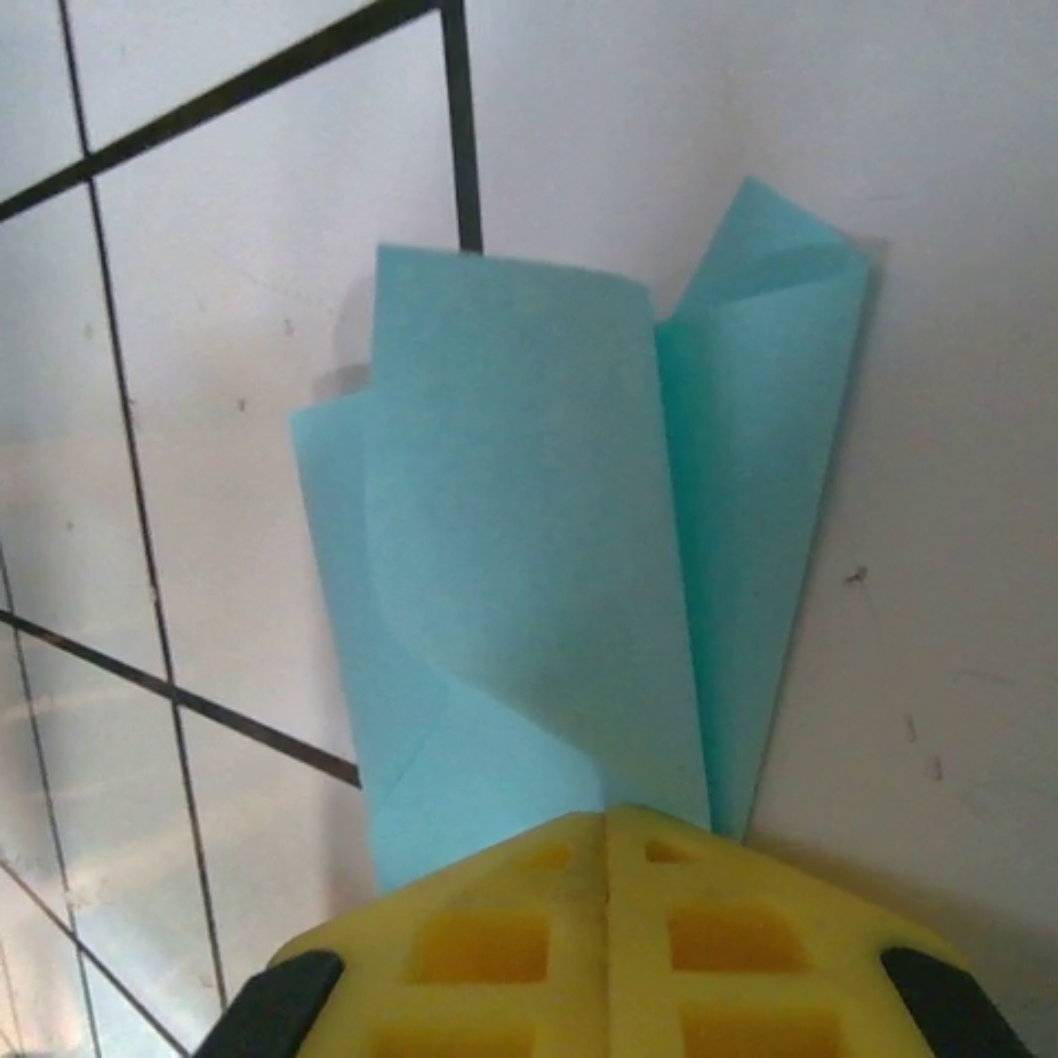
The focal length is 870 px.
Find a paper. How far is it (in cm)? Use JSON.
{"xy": [565, 574], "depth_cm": 8.2}
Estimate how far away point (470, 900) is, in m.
0.07
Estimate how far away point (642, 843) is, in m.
0.08
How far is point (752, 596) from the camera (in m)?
0.08
